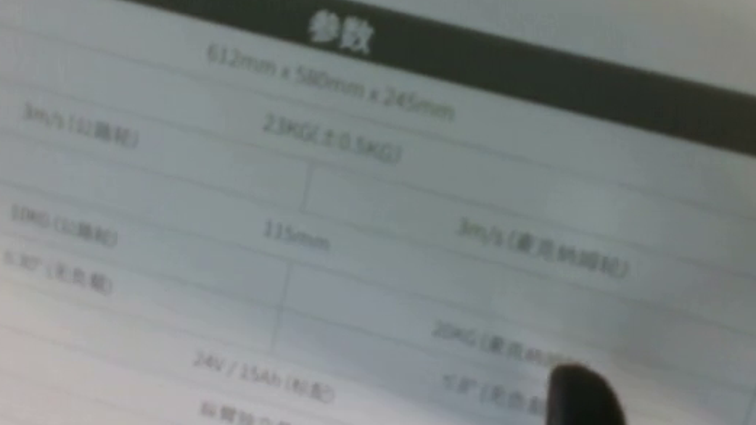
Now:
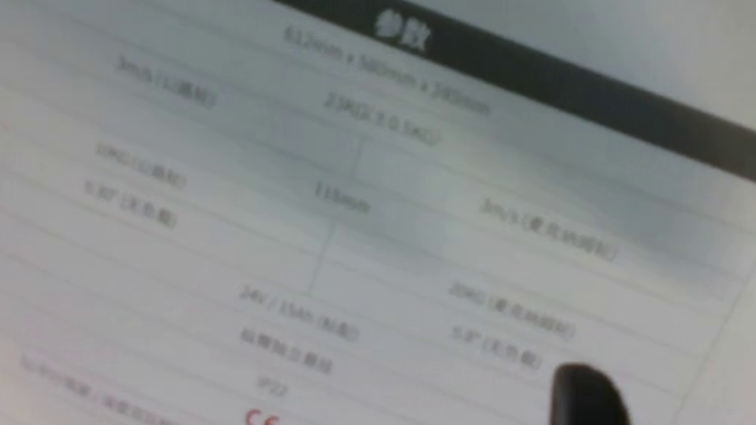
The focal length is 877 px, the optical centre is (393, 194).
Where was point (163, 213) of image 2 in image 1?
[95, 278]
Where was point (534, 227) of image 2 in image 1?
[523, 246]
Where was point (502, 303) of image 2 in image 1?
[498, 343]
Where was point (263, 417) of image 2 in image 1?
out of view
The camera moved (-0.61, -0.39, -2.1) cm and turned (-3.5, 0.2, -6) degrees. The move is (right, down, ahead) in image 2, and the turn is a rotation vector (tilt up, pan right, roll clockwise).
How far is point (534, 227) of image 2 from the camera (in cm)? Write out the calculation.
Same point in image 1: (523, 246)
Lens distortion: small
Without the rotation = (523, 246) rotated by (3.5, -0.2, 6) degrees = (516, 206)
Shift in y = 206 - 227 = -21 px
Pixels from centre = 206 - 194 = 12 px
Depth = (focal length * move down - pixels from centre * move ahead) / shift = (877 * (-0.39) - 12 * (-2.1)) / (-21) = (-342.03 - (-25.2)) / (-21) = -316.83 / (-21) = 15.1 cm
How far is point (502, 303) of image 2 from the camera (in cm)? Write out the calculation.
Same point in image 1: (498, 343)
Lens distortion: small
Without the rotation = (498, 343) rotated by (3.5, -0.2, 6) degrees = (481, 298)
Shift in x = 481 - 502 = -21 px
Pixels from centre = 481 - 393 = 88 px
Depth = (focal length * move right - pixels from centre * move ahead) / shift = (877 * (-0.61) - 88 * (-2.1)) / (-21) = (-534.97 - (-184.8)) / (-21) = -350.17 / (-21) = 16.7 cm
